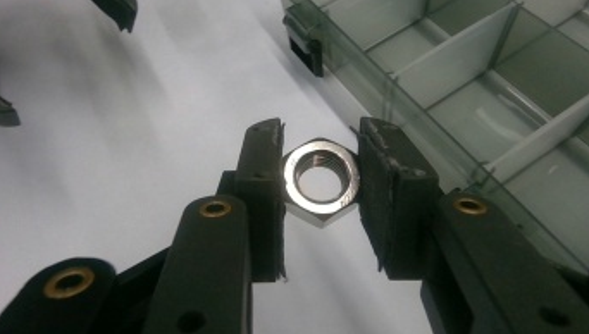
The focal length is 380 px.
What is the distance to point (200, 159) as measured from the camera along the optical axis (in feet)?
0.628

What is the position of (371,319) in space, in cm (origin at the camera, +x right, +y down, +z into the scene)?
(3.0, 5.9, 14.6)

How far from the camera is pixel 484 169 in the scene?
121mm

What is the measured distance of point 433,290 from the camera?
7.5 cm

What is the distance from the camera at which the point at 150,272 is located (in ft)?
0.220

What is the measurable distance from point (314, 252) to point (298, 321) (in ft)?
0.092

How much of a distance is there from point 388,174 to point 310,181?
99mm

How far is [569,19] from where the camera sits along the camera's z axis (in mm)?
191

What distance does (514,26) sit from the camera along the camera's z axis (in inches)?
6.19

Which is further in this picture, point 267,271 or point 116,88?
point 116,88

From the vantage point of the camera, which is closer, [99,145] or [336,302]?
[336,302]

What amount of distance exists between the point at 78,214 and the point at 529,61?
0.736 feet

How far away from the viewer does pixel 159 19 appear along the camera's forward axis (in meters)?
0.246

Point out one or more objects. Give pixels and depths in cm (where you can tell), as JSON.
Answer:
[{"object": "steel hex nut", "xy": [322, 181], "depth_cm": 17.5}, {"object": "clear organizer box", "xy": [481, 76]}]

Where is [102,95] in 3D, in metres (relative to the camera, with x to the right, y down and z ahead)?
(-0.116, -0.043, 0.224)

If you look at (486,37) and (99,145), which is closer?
(486,37)

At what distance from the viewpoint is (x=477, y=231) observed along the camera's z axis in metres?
0.066

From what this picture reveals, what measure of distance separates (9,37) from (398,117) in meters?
0.280
